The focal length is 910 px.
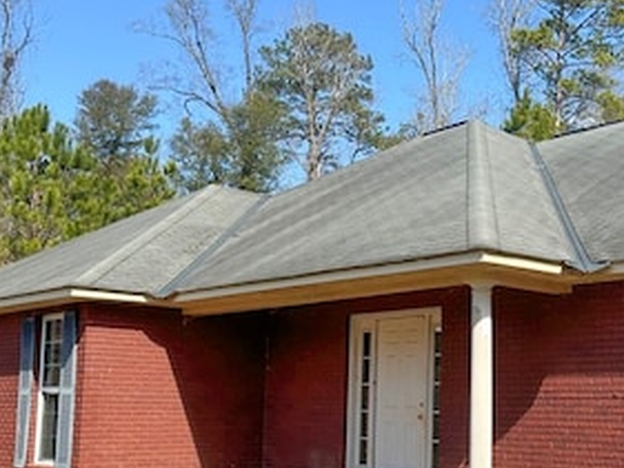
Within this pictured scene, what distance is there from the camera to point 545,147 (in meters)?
12.9

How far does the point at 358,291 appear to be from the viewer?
33.2ft

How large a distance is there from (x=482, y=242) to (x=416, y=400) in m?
3.47

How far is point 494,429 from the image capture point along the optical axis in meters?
9.35

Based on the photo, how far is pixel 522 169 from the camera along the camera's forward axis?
11684 millimetres

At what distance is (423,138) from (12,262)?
902 centimetres

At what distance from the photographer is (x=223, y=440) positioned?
41.9 feet

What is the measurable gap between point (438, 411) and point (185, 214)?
20.1 feet

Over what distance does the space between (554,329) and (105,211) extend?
530 inches

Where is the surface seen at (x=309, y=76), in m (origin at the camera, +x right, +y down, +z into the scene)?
(0.02, -5.64, 33.57)

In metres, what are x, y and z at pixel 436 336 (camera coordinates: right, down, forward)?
(1.50, 1.23, 10.80)

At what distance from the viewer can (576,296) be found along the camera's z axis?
876 centimetres

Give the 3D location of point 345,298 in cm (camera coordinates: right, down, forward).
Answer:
(42, 78, 1100)

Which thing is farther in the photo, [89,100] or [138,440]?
[89,100]

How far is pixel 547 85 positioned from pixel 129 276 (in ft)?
64.1

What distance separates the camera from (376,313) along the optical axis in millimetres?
11413

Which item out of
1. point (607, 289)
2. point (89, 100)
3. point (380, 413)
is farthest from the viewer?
point (89, 100)

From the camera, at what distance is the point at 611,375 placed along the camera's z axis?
825 cm

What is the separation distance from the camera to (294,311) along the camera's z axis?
41.9 feet

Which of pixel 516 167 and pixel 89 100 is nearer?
pixel 516 167

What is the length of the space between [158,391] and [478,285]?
558cm

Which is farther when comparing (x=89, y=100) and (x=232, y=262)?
(x=89, y=100)

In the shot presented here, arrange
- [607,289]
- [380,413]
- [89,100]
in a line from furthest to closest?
1. [89,100]
2. [380,413]
3. [607,289]
